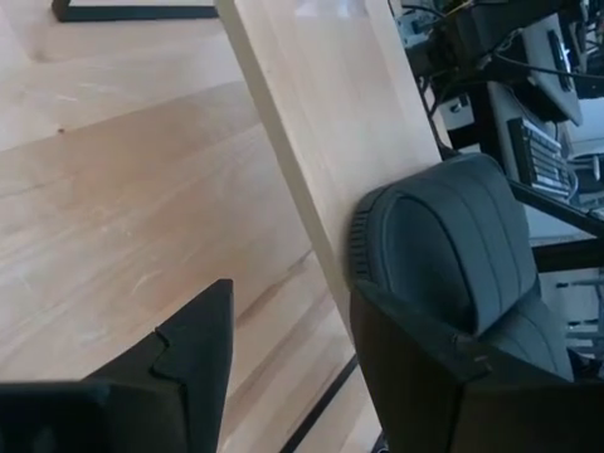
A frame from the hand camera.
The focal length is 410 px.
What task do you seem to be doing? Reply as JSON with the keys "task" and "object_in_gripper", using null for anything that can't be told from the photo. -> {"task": null, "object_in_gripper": null}
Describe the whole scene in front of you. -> A pale wooden surface fills the left side, with a light wooden board or edge running diagonally across the view. To the right is a dark padded seat, with cables and other equipment behind it. Two dark gripper fingers reach in from the bottom, with nothing visible between them but the wood.
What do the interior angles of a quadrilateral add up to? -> The interior angles of a quadrilateral add up to 360 degrees.
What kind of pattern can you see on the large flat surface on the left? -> Wood grain
How far away does the point seen at column 457, row 246 sit from the point where this was shot? -> 21.0 cm
